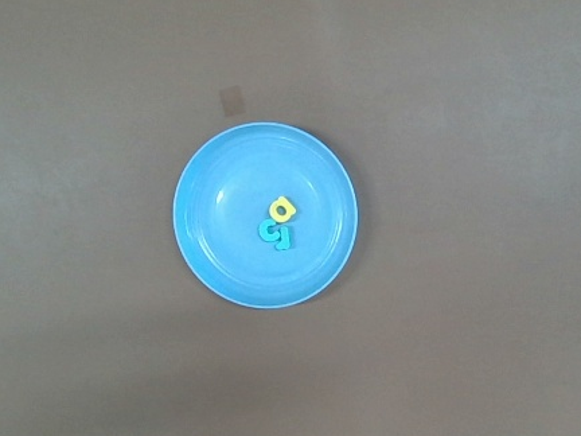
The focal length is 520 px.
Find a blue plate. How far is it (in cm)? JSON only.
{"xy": [254, 163], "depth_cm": 56.3}
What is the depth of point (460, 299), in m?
0.58
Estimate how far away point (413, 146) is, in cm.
56.0
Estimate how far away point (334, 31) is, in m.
0.55
